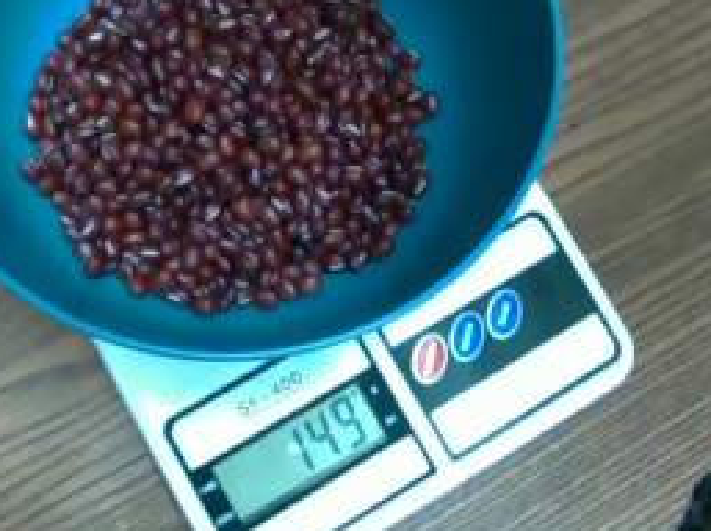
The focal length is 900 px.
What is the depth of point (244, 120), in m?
0.26
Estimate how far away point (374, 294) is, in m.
0.25
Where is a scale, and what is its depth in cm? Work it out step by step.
Pixel: (308, 443)
Endpoints: (166, 481), (584, 260)
Size in the image = √((584 - 166)² + (481 - 260)²) = 473 px
Real size ≈ 15.3 cm
Depth = focal length · real size / size in the image = 900 · 15.3 / 473 = 29.1 cm
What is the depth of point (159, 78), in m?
0.27
